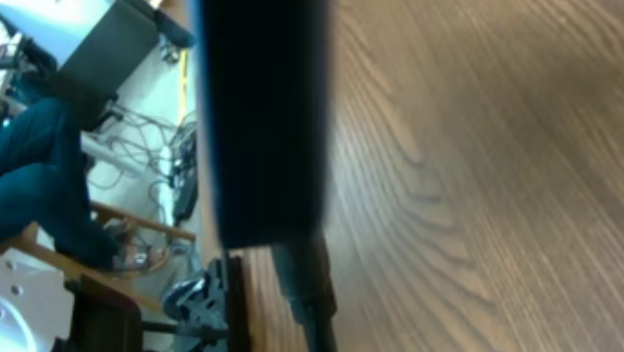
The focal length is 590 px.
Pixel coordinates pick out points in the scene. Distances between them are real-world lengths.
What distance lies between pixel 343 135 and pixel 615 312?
0.30m

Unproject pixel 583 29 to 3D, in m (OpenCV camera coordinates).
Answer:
(0.185, -0.099, 0.391)

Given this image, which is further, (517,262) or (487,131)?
(487,131)

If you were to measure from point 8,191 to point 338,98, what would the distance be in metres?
1.31

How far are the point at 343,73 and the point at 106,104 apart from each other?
3564 mm

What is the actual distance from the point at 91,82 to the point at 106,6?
494mm

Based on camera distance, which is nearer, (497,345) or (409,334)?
(497,345)

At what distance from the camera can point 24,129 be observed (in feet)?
5.89

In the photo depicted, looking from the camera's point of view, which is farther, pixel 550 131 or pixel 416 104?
pixel 416 104

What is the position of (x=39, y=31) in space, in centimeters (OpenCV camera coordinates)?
(-164.0, -86.8, 361.9)

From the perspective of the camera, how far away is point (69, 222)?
1.78m

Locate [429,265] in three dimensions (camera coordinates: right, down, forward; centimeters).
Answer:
(7.9, 6.0, 39.3)

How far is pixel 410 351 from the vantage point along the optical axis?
1.216 feet

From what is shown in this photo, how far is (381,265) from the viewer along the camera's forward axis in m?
0.43

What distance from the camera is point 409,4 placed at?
568 millimetres

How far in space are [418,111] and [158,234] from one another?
200.7cm

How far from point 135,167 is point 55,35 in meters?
1.21

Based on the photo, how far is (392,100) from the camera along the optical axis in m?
0.51

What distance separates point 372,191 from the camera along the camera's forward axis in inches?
18.63

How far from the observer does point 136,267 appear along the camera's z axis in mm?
2104

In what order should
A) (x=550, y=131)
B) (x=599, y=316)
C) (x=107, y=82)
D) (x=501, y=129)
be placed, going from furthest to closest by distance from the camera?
(x=107, y=82)
(x=501, y=129)
(x=550, y=131)
(x=599, y=316)

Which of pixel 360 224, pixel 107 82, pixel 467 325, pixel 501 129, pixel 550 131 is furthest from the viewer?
pixel 107 82

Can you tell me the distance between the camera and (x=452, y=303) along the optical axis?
0.36 meters
